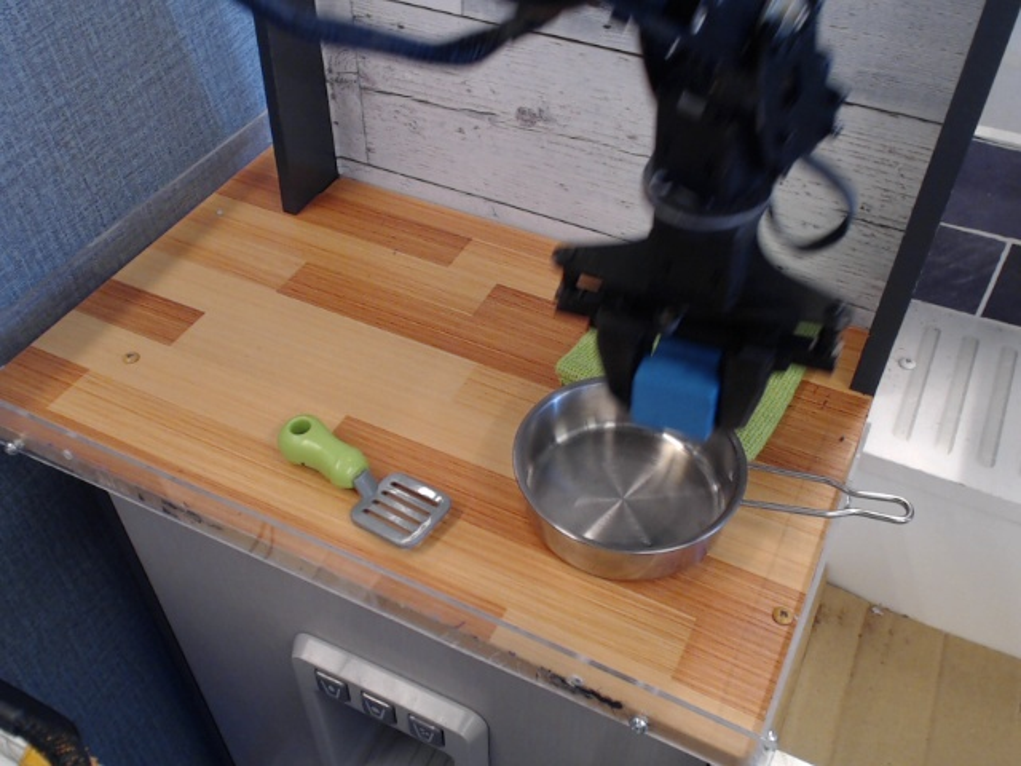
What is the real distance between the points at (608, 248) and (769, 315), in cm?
6.3
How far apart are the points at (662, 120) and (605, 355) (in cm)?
10.3
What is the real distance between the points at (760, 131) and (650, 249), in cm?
8.8
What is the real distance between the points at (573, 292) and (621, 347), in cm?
2.7
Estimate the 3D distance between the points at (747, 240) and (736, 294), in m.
0.020
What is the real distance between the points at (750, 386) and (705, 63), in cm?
11.8
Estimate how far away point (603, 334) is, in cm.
35.4
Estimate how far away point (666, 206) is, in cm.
29.6
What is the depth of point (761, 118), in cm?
26.1
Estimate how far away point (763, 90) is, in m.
0.252
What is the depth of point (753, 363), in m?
0.337
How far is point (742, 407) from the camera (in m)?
0.358
